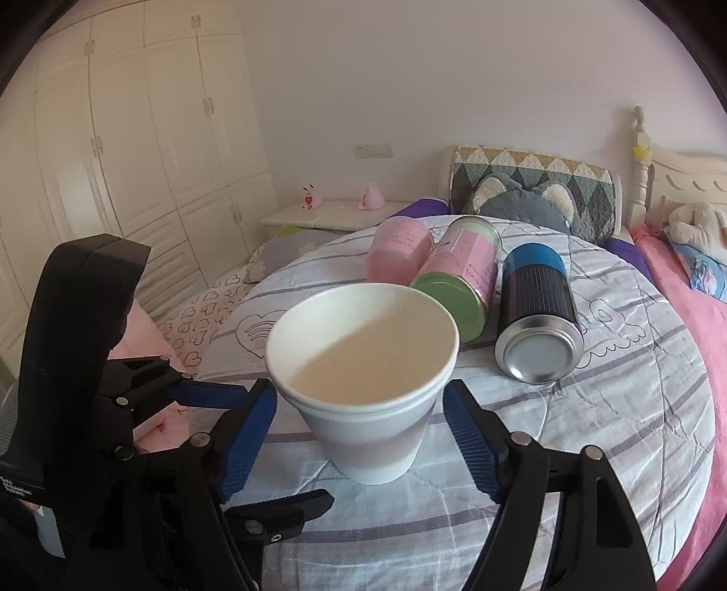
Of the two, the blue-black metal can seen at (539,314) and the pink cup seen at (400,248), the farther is the pink cup.
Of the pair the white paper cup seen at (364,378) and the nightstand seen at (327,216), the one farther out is the nightstand.
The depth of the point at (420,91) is 98.5 cm.
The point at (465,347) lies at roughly 21.2 cm from the camera.
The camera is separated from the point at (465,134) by 100.2 cm.
